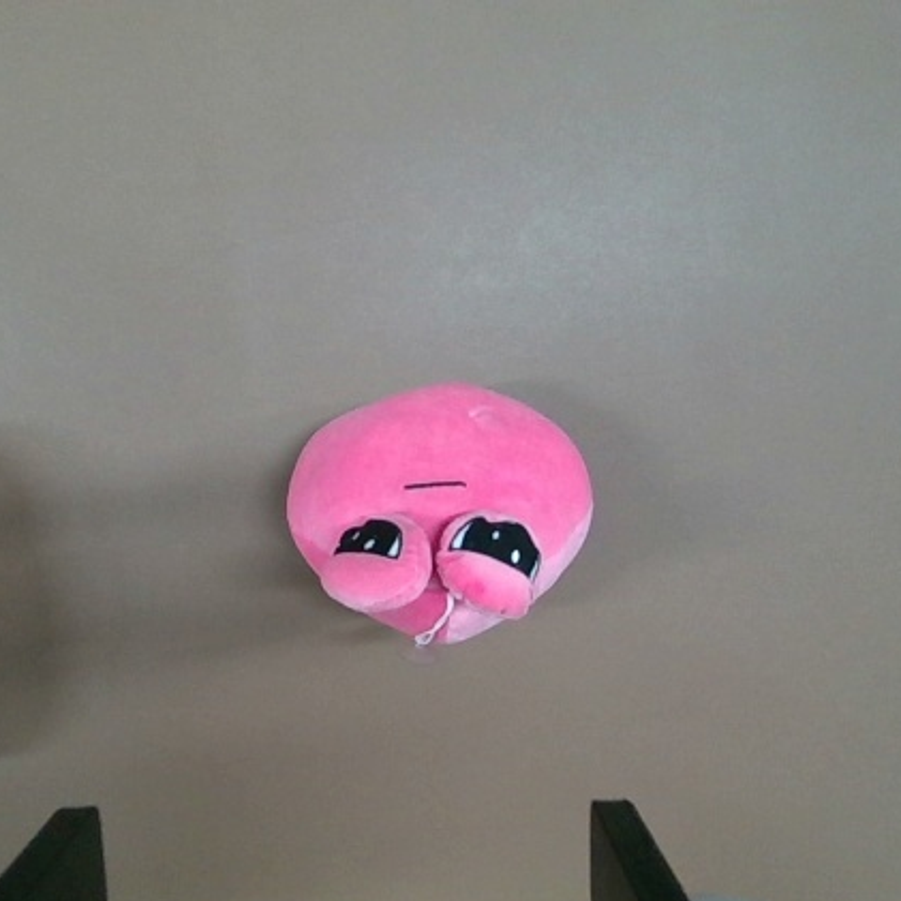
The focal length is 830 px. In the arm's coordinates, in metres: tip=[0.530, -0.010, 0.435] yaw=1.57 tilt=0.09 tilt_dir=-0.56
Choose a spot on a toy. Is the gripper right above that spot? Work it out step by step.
Toy: pixel (444, 497)
Going straight down, the gripper lands at: (400, 536)
Error right in the image ≈ 0.023 m
Error up in the image ≈ 0.014 m
Image right, in the arm's axes = (cos(yaw), sin(yaw)) = (cos(1.57), sin(1.57)) = (0.001, 1.000)
Image up, in the arm's axes = (-sin(yaw), cos(yaw)) = (-1.000, 0.001)
Move = error right · image right + error up · image up = 0.023 · (0.001, 1.000) + 0.014 · (-1.000, 0.001) = (-0.014, 0.023) m
Goal = tip + move = (0.530, -0.010) + (-0.014, 0.023) = (0.516, 0.013) m
Distance to move = √((-0.014)² + 0.023²) = 0.027 m
Lined up (within 0.02 m)? 0.027 ≥ 0.02, so no
